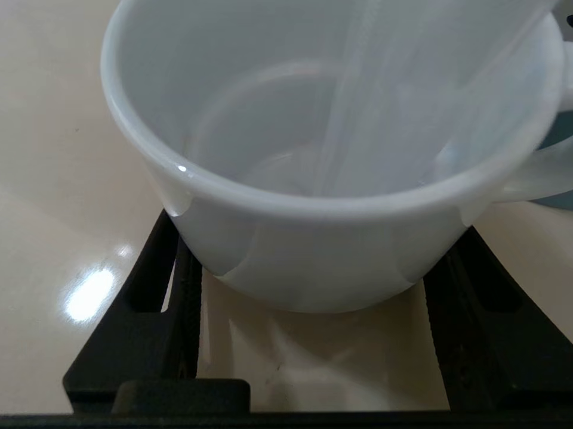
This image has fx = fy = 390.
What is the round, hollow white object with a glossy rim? A white cup
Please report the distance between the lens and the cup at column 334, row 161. roughly 0.142 m
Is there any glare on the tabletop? Yes, a bright light reflects off the glossy surface on the left side.
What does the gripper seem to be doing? Gripping or reaching for a cup
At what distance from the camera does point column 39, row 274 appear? roughly 0.140 m
